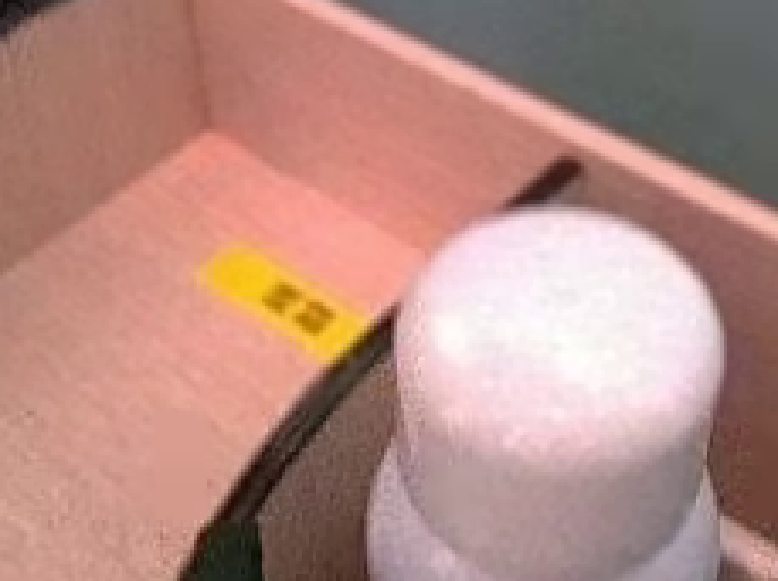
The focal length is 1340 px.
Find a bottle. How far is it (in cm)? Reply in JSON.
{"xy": [541, 521], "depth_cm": 13.8}
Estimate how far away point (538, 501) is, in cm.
13.6
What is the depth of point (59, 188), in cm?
29.6
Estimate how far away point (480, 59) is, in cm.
44.6
